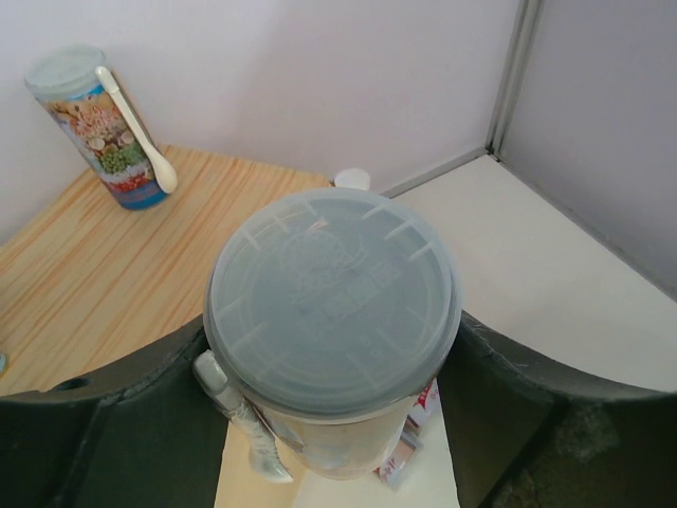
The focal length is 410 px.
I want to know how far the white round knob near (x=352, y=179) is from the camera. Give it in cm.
41.1
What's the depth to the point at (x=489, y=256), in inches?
28.6
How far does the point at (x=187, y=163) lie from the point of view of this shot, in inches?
17.9
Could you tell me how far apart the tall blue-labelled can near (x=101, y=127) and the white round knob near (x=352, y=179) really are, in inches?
8.9
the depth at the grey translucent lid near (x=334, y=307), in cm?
9.6
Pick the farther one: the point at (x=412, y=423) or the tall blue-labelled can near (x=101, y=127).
point at (x=412, y=423)
